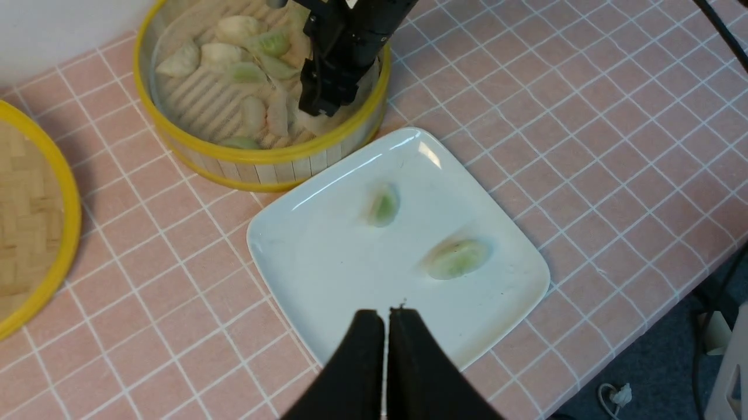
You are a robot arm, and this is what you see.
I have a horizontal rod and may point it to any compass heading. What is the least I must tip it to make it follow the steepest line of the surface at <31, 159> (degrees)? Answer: ~22°
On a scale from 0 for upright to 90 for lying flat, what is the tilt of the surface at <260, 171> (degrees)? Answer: ~0°
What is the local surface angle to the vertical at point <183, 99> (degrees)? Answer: ~88°
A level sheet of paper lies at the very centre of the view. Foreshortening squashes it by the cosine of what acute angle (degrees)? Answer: ~26°
